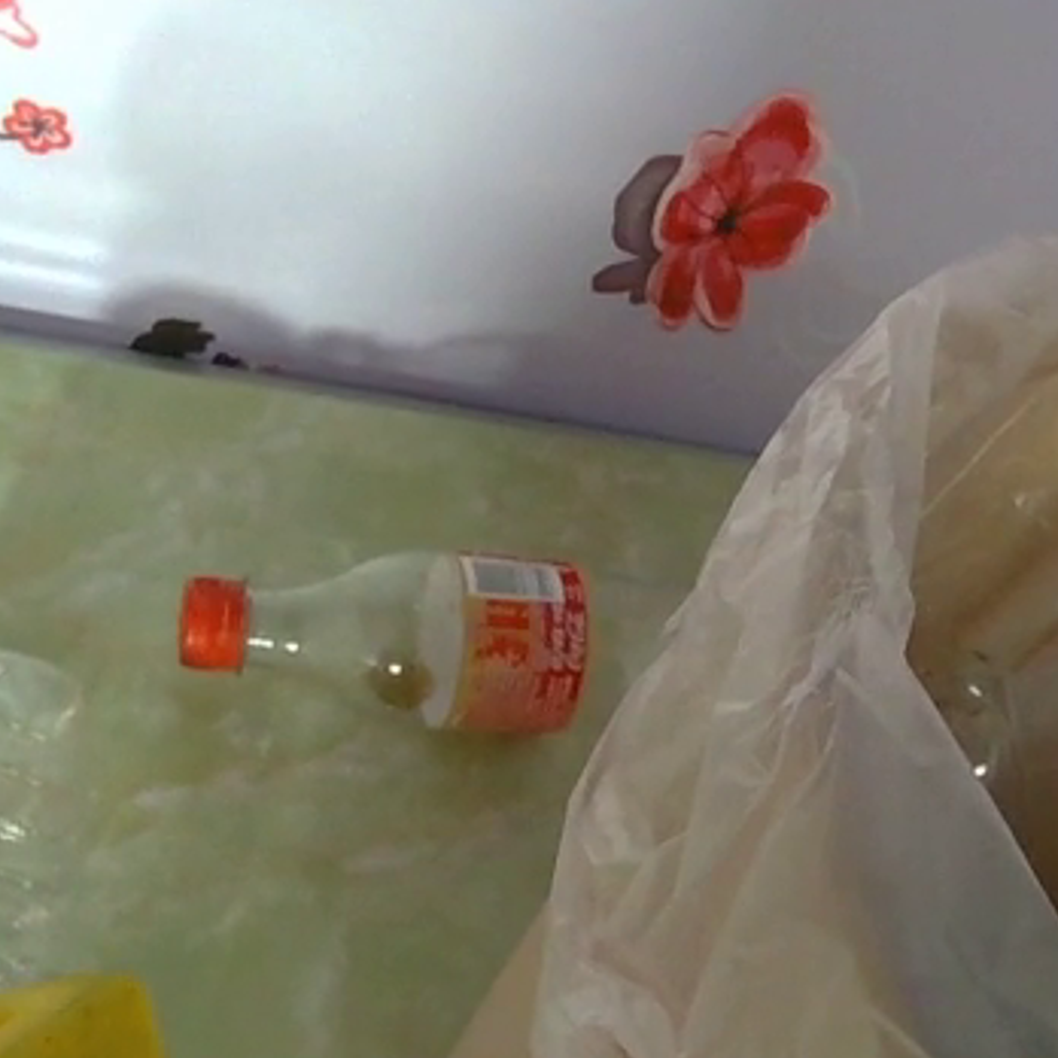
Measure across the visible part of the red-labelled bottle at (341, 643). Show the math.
Actual span ≈ 12.8 cm
Edge pixels: (180, 643), (588, 643)
Apparent span = 588 - 180 = 408 px
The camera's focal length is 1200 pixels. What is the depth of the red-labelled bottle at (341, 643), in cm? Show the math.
Depth = focal length · actual span / apparent span = 1200 · 12.8 / 408 = 37.6 cm
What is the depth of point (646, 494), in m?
0.546
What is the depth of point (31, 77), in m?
0.399
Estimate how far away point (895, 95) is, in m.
0.468
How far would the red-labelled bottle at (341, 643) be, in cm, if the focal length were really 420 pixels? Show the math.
Depth = focal length · actual span / apparent span = 420 · 12.8 / 408 = 13.2 cm
